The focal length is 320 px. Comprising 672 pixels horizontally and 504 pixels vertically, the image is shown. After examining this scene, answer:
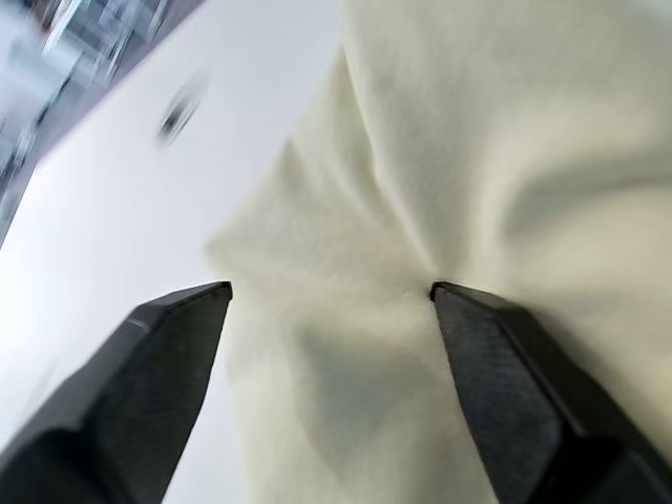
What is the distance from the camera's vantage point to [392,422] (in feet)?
0.276

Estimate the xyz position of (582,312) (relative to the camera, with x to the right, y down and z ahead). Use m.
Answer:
(0.053, 0.009, 0.069)

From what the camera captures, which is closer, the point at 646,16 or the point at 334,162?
the point at 646,16

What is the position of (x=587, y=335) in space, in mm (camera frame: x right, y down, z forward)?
(53, 14, 67)

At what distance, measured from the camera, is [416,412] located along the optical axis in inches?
3.26

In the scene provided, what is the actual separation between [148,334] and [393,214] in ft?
0.251

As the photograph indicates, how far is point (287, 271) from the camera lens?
11.9cm

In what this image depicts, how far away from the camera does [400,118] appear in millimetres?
101

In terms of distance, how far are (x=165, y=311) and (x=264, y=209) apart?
0.073 meters

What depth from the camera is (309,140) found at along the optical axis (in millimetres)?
129

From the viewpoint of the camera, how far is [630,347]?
62 mm

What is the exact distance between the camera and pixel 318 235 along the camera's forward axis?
0.116 metres

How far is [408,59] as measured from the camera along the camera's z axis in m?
0.100

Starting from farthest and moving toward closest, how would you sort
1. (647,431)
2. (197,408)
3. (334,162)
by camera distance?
1. (334,162)
2. (197,408)
3. (647,431)

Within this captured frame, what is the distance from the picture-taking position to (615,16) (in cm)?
7.4

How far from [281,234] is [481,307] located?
0.256ft

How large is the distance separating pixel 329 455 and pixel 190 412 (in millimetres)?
40

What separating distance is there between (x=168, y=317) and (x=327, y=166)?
7.9cm

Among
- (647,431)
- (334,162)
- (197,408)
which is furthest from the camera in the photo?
(334,162)

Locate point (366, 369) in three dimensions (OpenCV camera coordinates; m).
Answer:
(0.009, 0.029, 0.093)

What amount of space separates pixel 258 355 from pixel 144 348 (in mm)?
53

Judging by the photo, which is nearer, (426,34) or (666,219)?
(666,219)

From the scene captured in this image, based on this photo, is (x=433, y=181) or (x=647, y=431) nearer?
(x=647, y=431)
